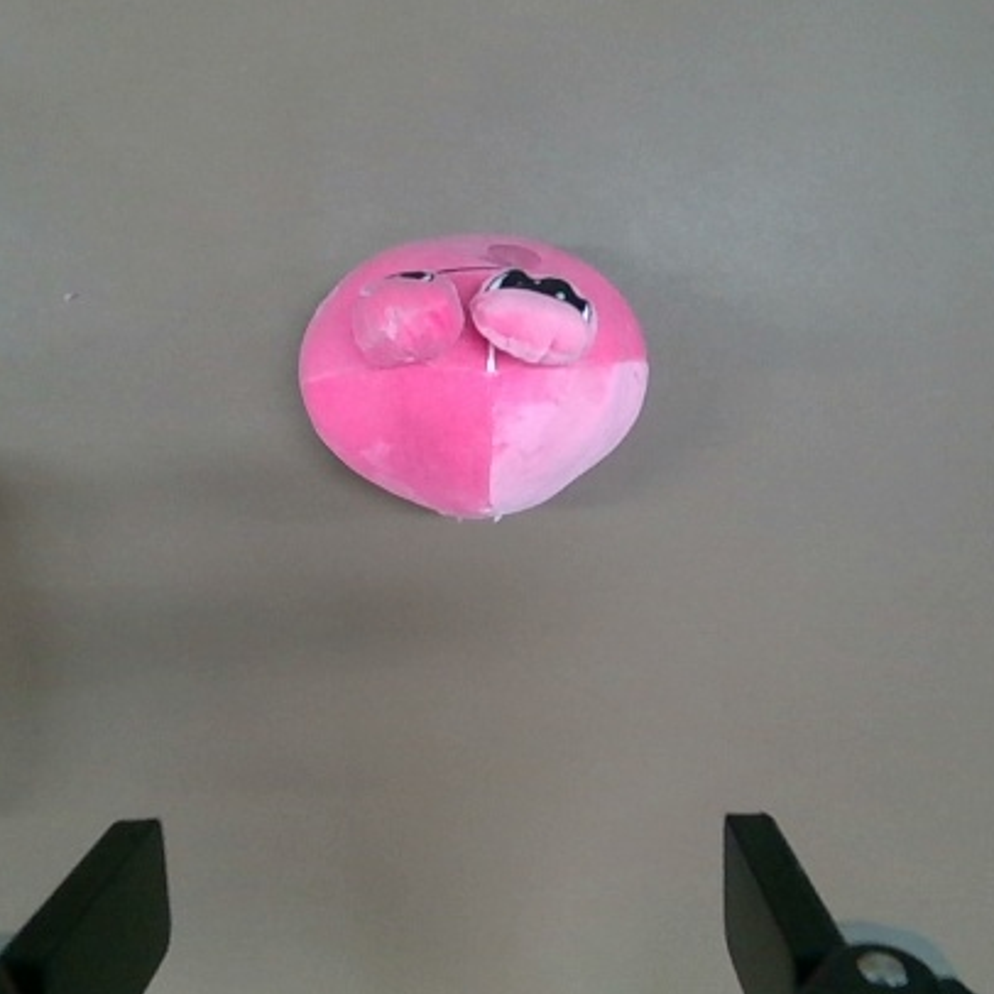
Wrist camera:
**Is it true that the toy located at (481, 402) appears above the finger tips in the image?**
yes

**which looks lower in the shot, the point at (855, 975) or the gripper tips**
the point at (855, 975)

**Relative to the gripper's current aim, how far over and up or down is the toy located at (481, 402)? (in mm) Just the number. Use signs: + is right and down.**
[+1, -66]

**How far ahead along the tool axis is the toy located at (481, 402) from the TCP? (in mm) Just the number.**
308

